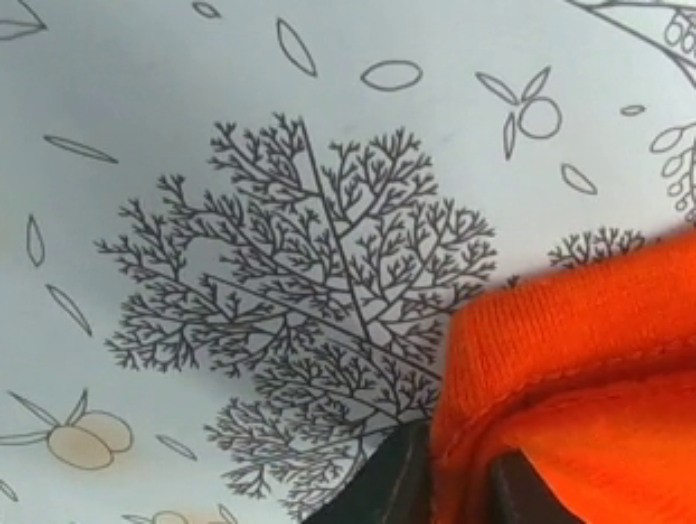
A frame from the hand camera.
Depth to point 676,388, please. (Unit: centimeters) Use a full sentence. From the viewpoint of this photo, point 676,388 is 12.8 centimetres away.
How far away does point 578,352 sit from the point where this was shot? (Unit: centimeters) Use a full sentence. From where the picture was taken, point 578,352 is about 12.8 centimetres away.
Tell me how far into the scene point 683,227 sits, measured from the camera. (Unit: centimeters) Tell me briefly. The camera's distance to point 683,227 comes out to 12.2 centimetres.
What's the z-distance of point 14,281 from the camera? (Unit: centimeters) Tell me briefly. The picture puts point 14,281 at a depth of 13.3 centimetres.
